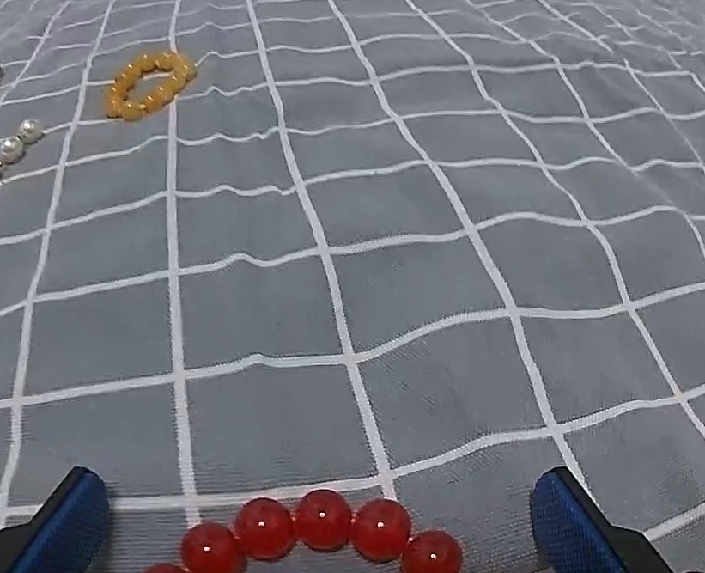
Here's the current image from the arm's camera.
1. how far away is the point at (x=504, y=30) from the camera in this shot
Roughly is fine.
Roughly 28 cm from the viewpoint.
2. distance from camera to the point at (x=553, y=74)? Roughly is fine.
The depth is 25 cm.
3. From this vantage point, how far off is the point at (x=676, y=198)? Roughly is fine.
Its depth is about 20 cm.
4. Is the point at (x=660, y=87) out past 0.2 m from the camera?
yes
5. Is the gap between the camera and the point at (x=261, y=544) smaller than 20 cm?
yes
